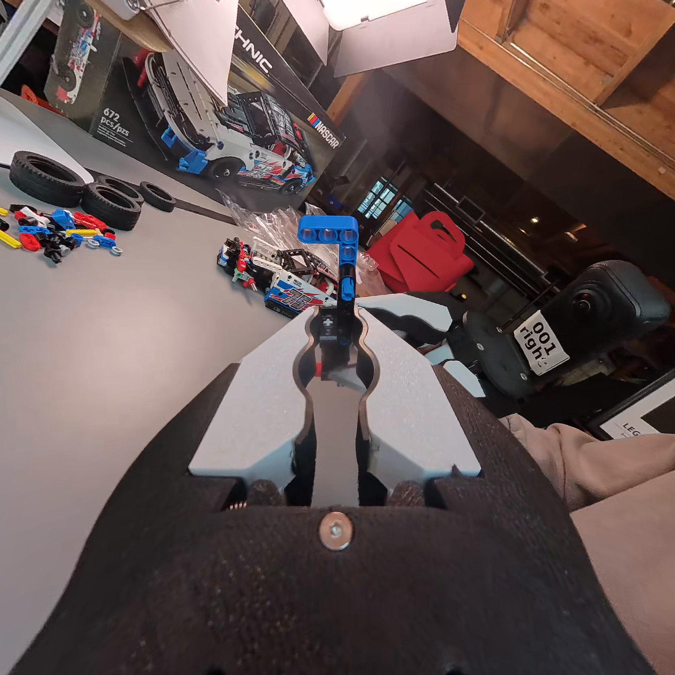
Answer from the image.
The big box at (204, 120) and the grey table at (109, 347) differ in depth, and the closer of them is the grey table.
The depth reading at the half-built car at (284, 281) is 36.4 cm.
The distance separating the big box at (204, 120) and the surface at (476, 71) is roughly 446.4 cm.
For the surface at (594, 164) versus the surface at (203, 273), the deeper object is the surface at (594, 164).
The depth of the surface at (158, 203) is 36.4 cm.
